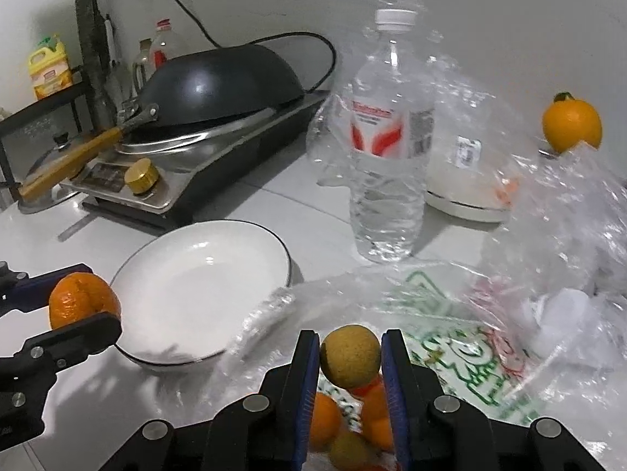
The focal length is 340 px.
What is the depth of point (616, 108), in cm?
39.5
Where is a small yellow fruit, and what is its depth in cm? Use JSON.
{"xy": [350, 354], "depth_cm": 11.5}
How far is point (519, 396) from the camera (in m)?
0.19
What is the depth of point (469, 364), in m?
0.23
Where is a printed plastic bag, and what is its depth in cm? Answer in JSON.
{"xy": [464, 358], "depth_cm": 23.6}
